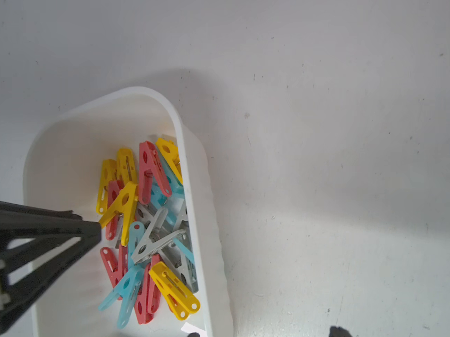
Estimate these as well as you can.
L/R offset to the light blue clothespin at <127, 289> from the tips? Give it in cm. No need to be exact. The lateral shift required before the jaws line up with the light blue clothespin at <127, 289> is 11 cm to the left.
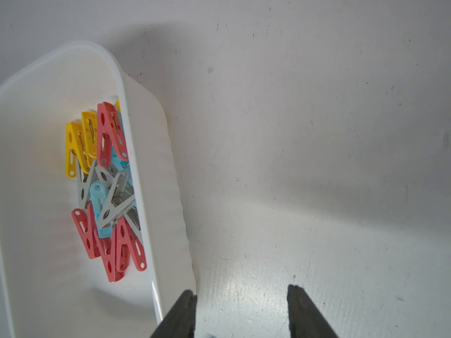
L/R offset to the red clothespin at <84, 219> from the tips? Give it in cm. No need to be exact. The lateral shift required before the jaws line up with the red clothespin at <84, 219> is 15 cm to the left.
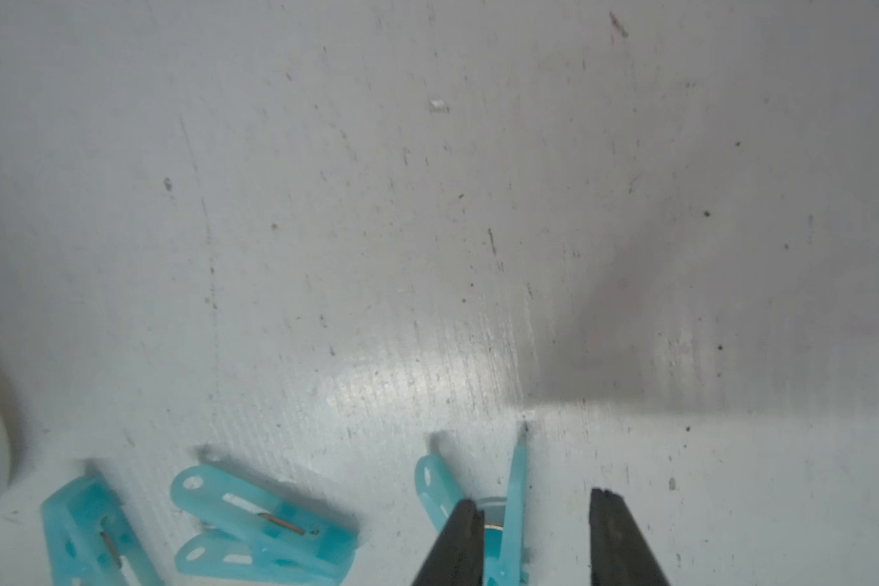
L/R offset to the light blue clothespin at <101, 563> from the tips? Give it in cm. No need to be exact. The lateral shift required before the jaws line up with the light blue clothespin at <101, 563> is 13 cm to the left.
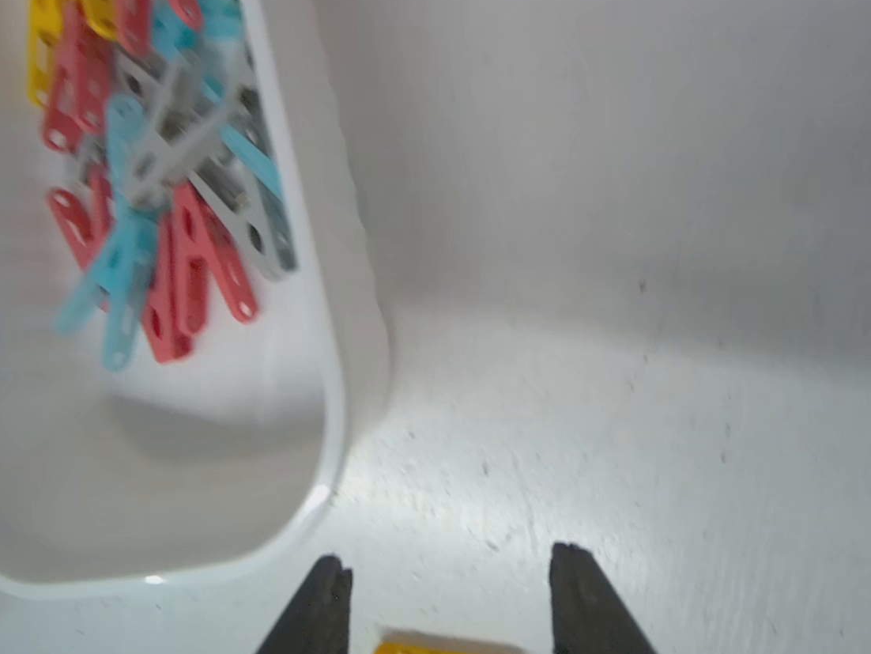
L/R offset to the white storage box at <96, 479> from the tips? Give it in cm. No need to be exact. The lateral shift required before the jaws line up with the white storage box at <96, 479> is 12 cm to the left.
